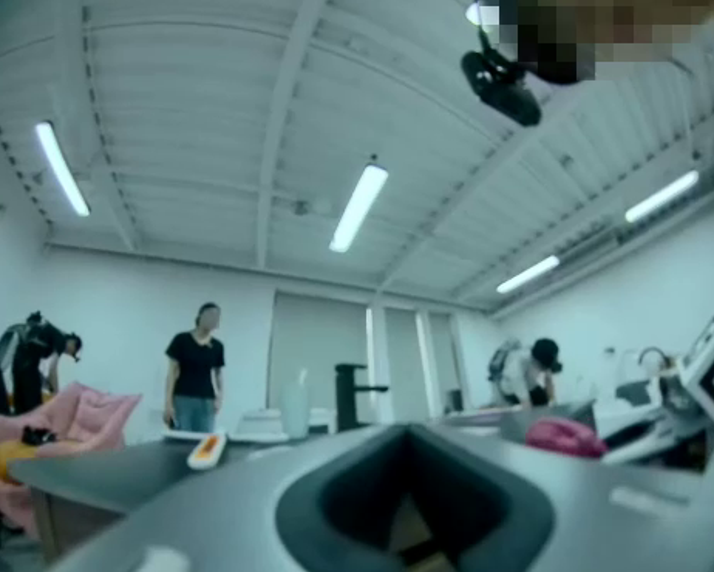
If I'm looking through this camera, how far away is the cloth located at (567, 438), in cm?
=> 12.3 cm.
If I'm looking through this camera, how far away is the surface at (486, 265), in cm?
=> 356.9 cm.
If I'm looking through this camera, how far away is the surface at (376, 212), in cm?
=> 268.7 cm.
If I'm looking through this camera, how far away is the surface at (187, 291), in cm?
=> 297.8 cm.
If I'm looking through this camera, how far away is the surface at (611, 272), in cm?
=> 256.3 cm.
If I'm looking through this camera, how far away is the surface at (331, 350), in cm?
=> 340.5 cm.
